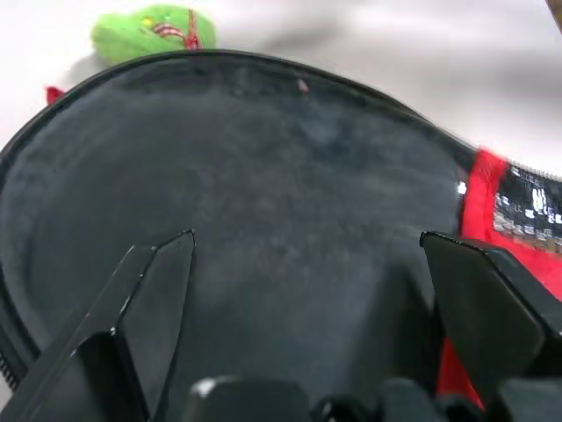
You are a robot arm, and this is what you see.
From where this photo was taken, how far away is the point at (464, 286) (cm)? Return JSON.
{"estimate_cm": 8.1}
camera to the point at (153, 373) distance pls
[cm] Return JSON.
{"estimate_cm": 6.9}
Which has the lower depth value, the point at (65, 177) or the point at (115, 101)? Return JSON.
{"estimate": "point at (65, 177)"}
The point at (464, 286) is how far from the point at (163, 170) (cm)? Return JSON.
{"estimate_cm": 10.4}
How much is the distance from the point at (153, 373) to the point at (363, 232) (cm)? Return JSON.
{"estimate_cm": 8.0}
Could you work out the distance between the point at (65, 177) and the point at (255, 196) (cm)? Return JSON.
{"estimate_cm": 6.7}
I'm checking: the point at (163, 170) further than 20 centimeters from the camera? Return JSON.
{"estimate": false}
